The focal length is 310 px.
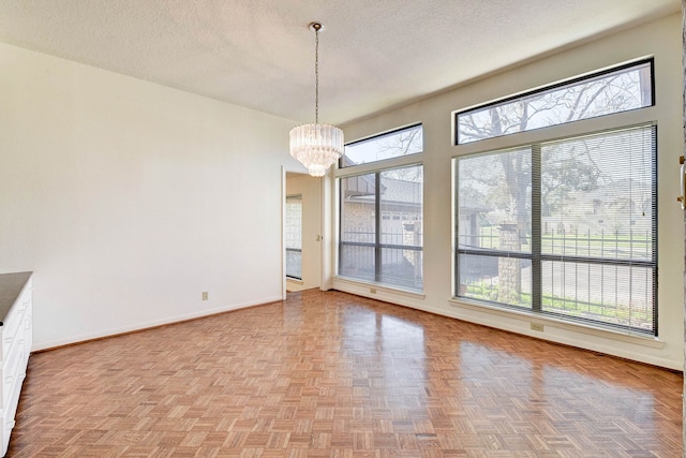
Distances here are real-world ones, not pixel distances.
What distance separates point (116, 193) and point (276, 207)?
7.25 feet

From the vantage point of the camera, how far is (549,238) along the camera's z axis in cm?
344

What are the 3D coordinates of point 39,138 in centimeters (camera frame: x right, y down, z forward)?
(-320, -95, 322)

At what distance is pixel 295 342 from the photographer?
3.44m

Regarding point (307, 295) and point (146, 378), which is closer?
point (146, 378)

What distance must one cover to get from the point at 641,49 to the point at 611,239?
1.77 metres

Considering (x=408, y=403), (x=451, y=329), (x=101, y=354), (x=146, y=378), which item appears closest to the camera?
(x=408, y=403)

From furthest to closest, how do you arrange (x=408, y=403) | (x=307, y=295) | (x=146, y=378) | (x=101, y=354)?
(x=307, y=295) > (x=101, y=354) > (x=146, y=378) > (x=408, y=403)

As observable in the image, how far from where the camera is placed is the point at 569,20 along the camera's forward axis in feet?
9.00

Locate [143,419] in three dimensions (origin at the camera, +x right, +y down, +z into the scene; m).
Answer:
(-1.36, 1.30, 2.08)

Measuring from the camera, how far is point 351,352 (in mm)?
3174

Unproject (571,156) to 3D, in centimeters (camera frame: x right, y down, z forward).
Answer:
(244, -78, 327)

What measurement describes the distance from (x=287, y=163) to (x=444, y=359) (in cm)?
392

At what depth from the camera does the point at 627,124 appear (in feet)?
9.50

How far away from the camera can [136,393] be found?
7.92 ft

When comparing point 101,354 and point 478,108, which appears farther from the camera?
point 478,108

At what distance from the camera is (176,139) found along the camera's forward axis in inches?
163

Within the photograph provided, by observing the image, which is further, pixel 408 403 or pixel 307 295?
pixel 307 295

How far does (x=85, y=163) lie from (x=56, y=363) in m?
2.11

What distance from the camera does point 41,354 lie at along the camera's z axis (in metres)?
3.16

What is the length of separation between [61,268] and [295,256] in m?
4.34

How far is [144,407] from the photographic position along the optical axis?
2229mm

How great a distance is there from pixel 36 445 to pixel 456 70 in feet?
15.9
